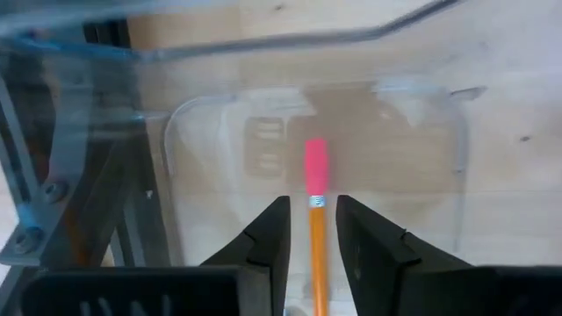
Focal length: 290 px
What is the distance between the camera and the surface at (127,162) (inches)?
Its depth is about 5.7 inches.
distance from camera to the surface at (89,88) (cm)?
13.1 centimeters, roughly.
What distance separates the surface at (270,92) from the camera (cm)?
About 13.6 centimeters.
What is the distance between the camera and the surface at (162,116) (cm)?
Roughly 14.9 centimeters.
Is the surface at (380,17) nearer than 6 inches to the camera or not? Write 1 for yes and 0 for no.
1
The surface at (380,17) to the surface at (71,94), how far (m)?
It's about 0.142 meters.
